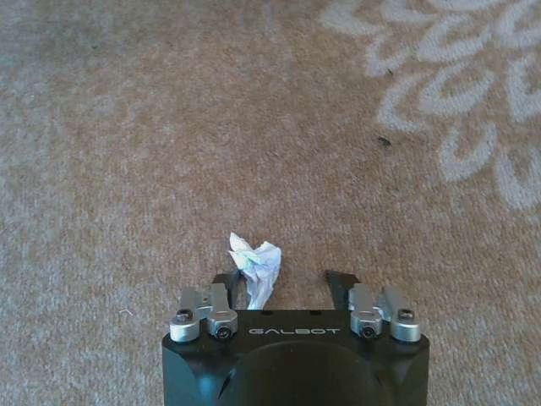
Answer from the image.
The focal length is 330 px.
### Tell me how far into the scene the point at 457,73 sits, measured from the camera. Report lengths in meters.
approx. 0.260 m

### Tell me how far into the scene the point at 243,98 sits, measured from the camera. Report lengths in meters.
approx. 0.261 m

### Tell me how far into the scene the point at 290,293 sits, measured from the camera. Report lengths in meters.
approx. 0.224 m

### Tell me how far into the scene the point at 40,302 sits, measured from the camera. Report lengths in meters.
approx. 0.230 m

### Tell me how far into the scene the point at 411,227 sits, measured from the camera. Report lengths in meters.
approx. 0.232 m

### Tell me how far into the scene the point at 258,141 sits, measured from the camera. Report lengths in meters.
approx. 0.252 m

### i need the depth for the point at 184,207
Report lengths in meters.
approx. 0.241 m

